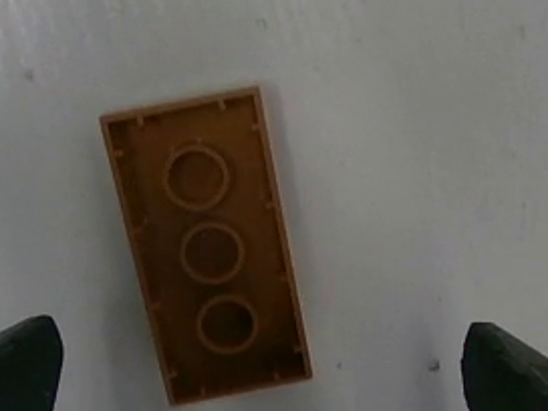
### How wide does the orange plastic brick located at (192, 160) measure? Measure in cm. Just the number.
3.1

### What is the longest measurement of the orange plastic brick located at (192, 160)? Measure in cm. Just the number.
6.3

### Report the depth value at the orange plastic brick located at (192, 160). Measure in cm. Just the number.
15.9

